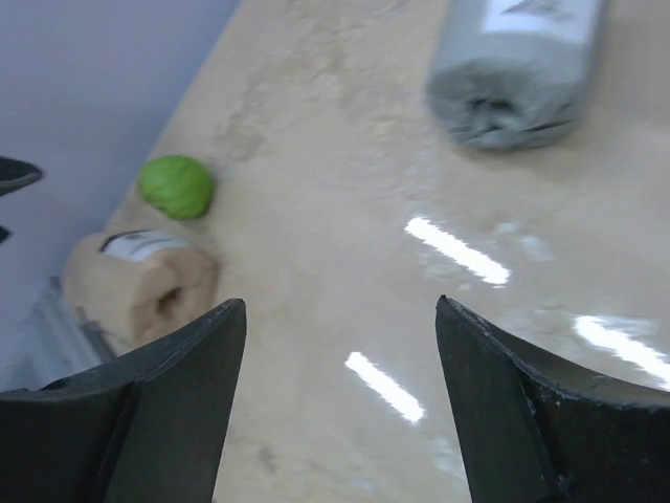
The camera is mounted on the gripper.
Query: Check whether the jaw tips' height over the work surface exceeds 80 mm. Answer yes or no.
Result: Yes
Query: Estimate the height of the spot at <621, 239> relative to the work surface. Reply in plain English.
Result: It's 0 mm up.
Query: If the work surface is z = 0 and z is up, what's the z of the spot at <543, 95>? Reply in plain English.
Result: Its height is 81 mm.
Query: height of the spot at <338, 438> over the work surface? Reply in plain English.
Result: It's 0 mm up.
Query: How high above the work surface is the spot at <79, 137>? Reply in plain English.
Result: Its height is 67 mm.
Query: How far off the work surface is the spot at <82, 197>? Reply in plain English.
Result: Its height is 25 mm.
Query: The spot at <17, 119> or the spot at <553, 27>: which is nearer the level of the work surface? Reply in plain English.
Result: The spot at <553, 27> is lower.
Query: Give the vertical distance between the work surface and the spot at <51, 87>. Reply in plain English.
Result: Its height is 119 mm.
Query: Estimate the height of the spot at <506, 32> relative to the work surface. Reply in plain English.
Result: Its height is 104 mm.
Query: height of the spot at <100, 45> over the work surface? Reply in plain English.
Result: Its height is 99 mm.
